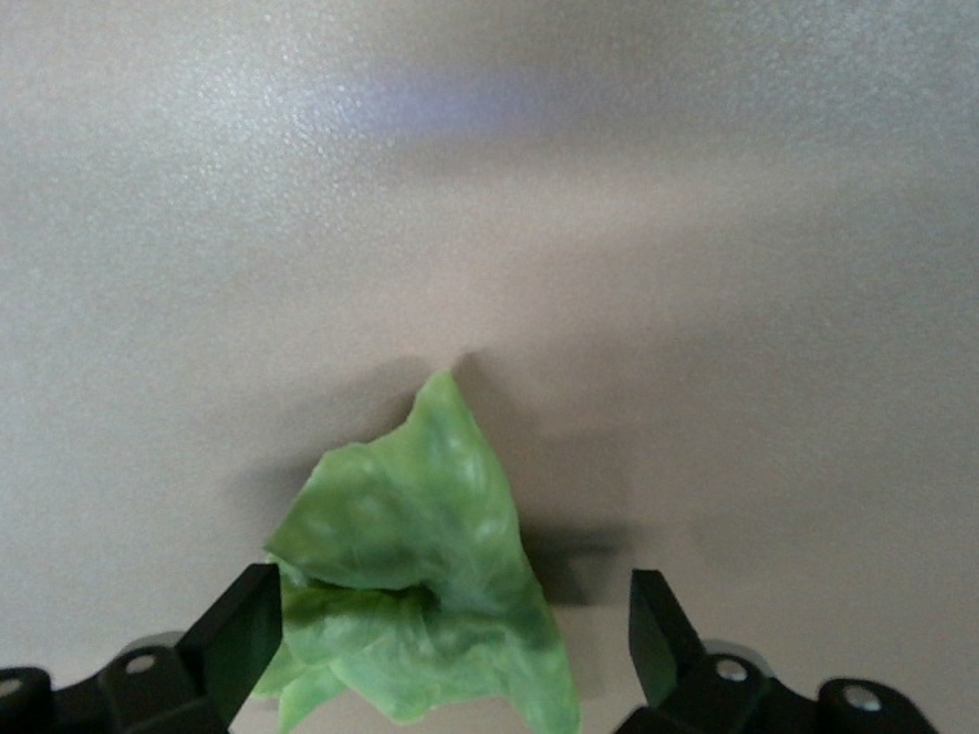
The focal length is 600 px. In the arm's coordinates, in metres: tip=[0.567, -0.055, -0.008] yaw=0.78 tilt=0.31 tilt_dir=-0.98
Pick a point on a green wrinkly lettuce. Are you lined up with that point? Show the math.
Green wrinkly lettuce: pixel (416, 607)
Where the gripper would land: (457, 597)
Error right in the image ≈ -0.008 m
Error up in the image ≈ 0.011 m
Image right, in the arm's axes = (cos(yaw), sin(yaw)) = (cos(0.78), sin(0.78)) = (0.711, 0.703)
Image up, in the arm's axes = (-sin(yaw), cos(yaw)) = (-0.703, 0.711)
Move = error right · image right + error up · image up = -0.008 · (0.711, 0.703) + 0.011 · (-0.703, 0.711) = (-0.013, 0.002) m
Goal = tip + move = (0.567, -0.055) + (-0.013, 0.002) = (0.554, -0.053) m
Length of the move = √((-0.013)² + 0.002²) = 0.013 m
Lined up (within 0.02 m)? 0.013 < 0.02, so yes
